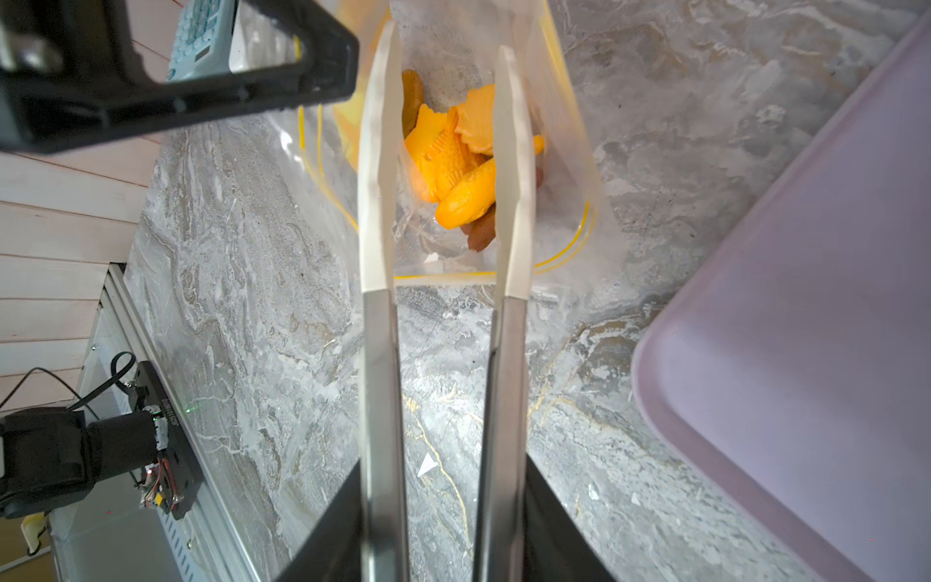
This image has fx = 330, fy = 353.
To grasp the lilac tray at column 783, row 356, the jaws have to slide right.
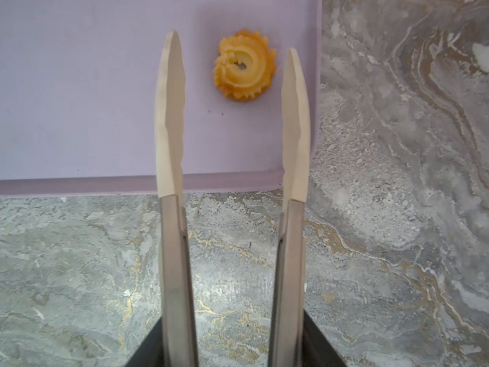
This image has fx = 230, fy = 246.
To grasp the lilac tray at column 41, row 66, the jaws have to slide left.
